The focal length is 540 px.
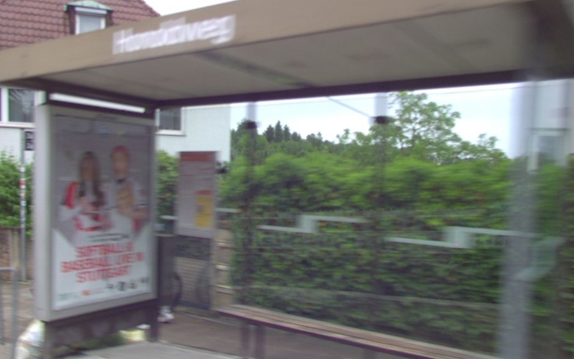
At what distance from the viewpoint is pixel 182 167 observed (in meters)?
5.38

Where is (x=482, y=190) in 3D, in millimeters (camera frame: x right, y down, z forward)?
(2037, 123, 5866)

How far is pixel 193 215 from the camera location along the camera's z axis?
17.4ft

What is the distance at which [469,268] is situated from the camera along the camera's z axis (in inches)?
231

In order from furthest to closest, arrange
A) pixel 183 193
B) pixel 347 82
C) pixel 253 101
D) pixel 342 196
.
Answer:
pixel 342 196 > pixel 183 193 > pixel 253 101 > pixel 347 82

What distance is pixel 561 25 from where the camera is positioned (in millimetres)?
2747

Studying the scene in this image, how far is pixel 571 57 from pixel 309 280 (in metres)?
4.29

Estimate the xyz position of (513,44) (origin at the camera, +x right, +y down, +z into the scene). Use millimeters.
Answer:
(1339, -779, 3396)

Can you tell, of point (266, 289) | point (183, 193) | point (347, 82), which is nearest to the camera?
point (347, 82)

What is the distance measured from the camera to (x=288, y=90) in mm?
4808

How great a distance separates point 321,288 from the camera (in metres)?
6.81

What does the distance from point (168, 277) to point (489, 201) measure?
3.48 metres

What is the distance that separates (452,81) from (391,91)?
17.3 inches

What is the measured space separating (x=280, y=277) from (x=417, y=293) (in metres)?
1.79

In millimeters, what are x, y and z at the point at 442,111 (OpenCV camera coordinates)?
(9488, -4001, 34388)

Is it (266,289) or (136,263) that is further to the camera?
(266,289)

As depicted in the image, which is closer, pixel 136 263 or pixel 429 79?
pixel 429 79

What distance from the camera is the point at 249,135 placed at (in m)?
4.93

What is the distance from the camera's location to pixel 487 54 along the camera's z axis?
366cm

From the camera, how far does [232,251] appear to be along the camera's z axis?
7.76 m

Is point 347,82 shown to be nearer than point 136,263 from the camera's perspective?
Yes

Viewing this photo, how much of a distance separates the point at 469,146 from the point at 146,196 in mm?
30224

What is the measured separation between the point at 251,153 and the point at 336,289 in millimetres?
2506
